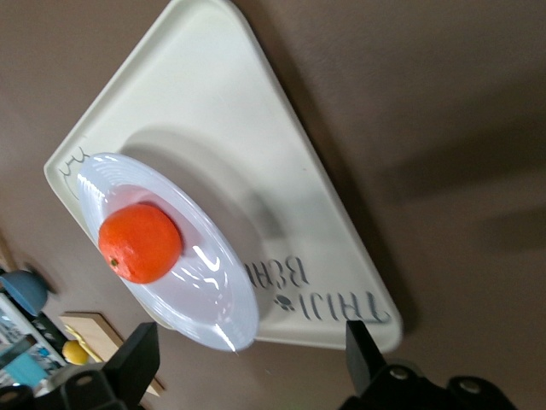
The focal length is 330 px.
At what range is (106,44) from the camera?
0.247m

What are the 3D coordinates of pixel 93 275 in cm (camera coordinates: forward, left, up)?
(57.9, 32.1, -12.2)

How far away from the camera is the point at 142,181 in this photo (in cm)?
25.6

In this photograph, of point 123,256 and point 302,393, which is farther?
point 302,393

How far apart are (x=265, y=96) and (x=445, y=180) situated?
0.107 m

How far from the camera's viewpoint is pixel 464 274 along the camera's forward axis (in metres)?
0.189

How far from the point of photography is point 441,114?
0.497 ft

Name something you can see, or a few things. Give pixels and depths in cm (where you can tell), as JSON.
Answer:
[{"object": "orange", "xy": [140, 243], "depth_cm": 26.9}, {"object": "plate", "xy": [213, 289]}]

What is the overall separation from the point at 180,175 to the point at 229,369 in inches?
12.47

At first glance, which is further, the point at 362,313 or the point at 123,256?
the point at 123,256

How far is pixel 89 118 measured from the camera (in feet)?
0.953

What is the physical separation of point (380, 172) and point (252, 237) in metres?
0.123

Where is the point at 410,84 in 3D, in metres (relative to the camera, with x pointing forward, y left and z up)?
(0.152, -0.063, 0.056)

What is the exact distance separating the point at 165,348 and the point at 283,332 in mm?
355

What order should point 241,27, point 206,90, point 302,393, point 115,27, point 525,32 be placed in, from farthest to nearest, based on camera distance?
point 302,393 → point 115,27 → point 206,90 → point 241,27 → point 525,32

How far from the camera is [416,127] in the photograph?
0.526ft

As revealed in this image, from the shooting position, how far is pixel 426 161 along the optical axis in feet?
0.546

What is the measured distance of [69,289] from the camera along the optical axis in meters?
0.736
